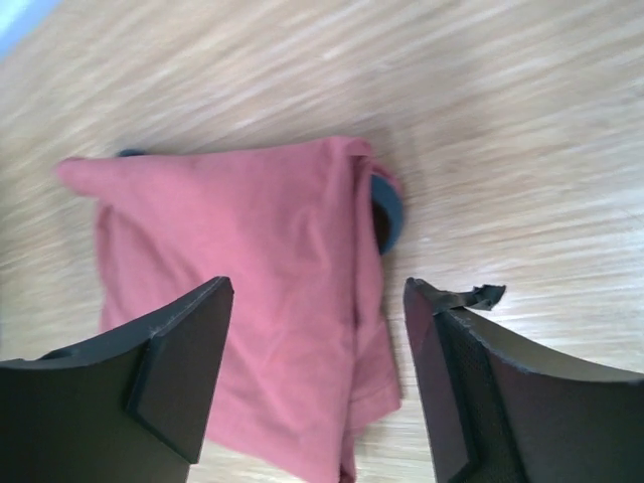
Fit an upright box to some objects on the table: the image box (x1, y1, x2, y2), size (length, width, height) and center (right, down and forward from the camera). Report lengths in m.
1. blue cup: [371, 174, 404, 255]; [0.046, 0.015, 0.019]; [0.040, -0.016, 0.232] m

